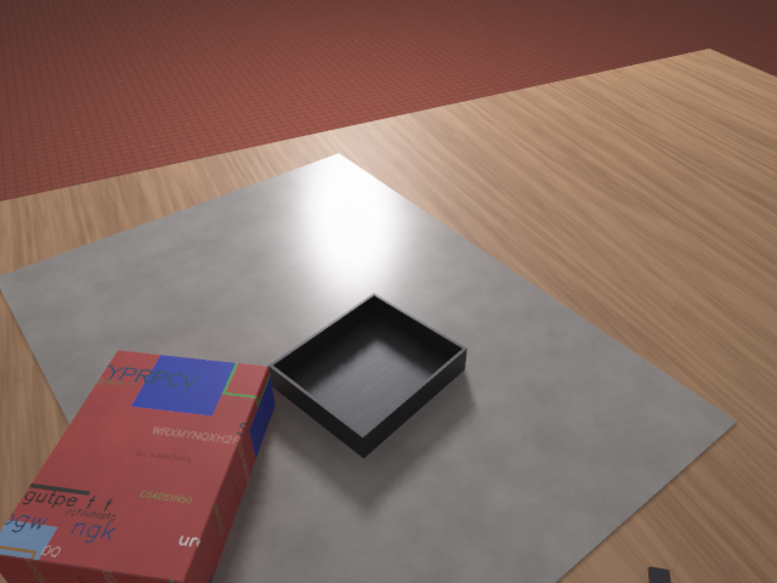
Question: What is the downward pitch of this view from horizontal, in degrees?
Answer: Roughly 40°.

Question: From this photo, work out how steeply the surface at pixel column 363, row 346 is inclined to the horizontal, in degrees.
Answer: Roughly 0°.

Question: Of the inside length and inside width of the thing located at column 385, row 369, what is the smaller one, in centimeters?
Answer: Roughly 10.0 centimetres.

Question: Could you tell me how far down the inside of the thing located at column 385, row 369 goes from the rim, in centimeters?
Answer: Roughly 2.2 centimetres.

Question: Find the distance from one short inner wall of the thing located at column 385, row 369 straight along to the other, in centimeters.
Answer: Roughly 11.7 centimetres.

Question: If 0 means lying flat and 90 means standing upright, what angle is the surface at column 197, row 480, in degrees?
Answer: Roughly 0°.

